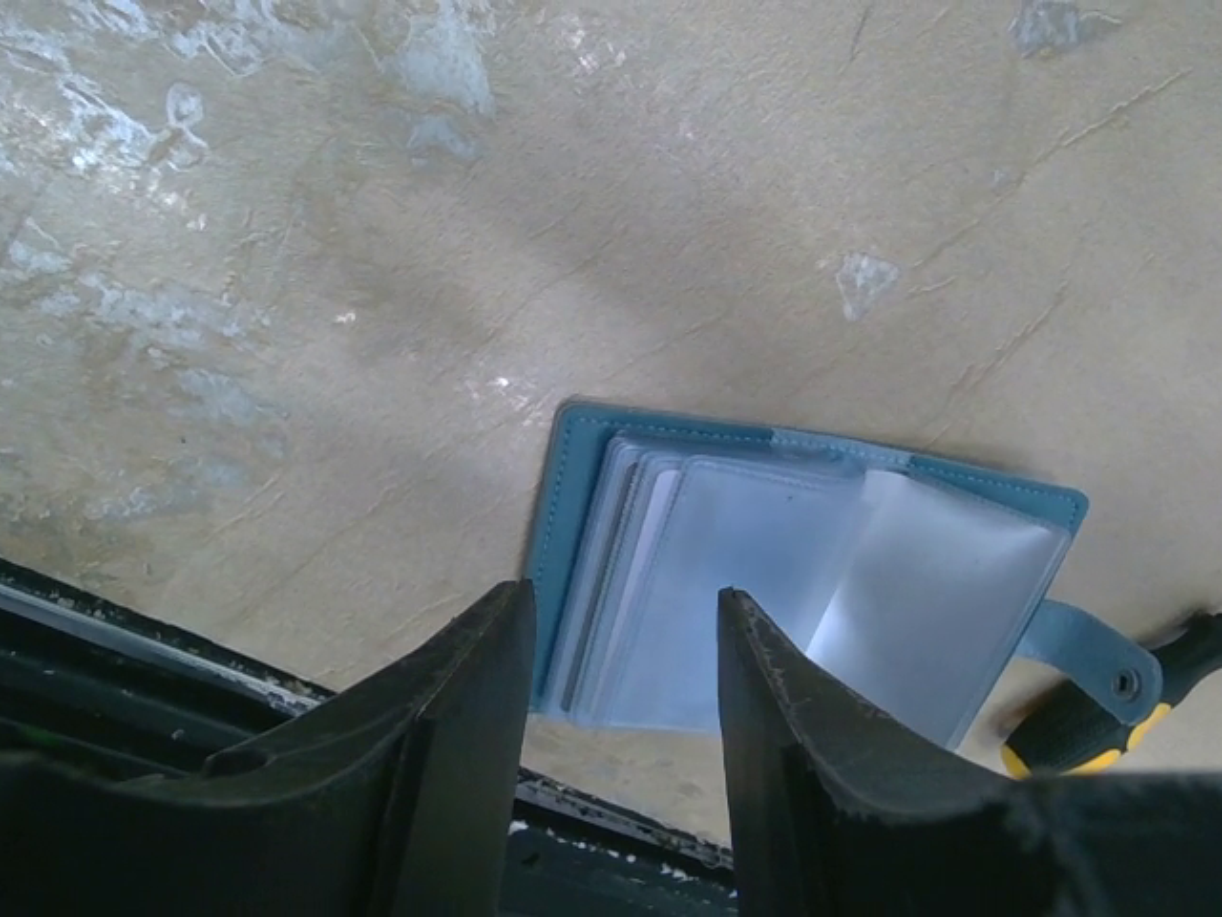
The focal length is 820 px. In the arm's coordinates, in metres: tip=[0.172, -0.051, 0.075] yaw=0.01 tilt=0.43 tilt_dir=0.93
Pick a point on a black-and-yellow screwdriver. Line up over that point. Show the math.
Black-and-yellow screwdriver: pixel (1068, 740)
Going straight down, the gripper lands at: (562, 437)
Offset right in the picture: about 0.179 m
Offset up in the picture: about -0.141 m
Picture right, in the arm's axes = (cos(yaw), sin(yaw)) = (cos(0.01), sin(0.01)) = (1.000, 0.010)
Picture up, in the arm's axes = (-sin(yaw), cos(yaw)) = (-0.010, 1.000)
Move = offset right * picture right + offset up * picture up = 0.179 * (1.000, 0.010) + (-0.141) * (-0.010, 1.000) = (0.180, -0.139) m
New position = tip + move = (0.172, -0.051) + (0.180, -0.139) = (0.352, -0.190) m
Length of the move = sqrt(0.180^2 + (-0.139)^2) = 0.227 m
Lined up already (within 0.02 m)? 0.227 >= 0.02, so no
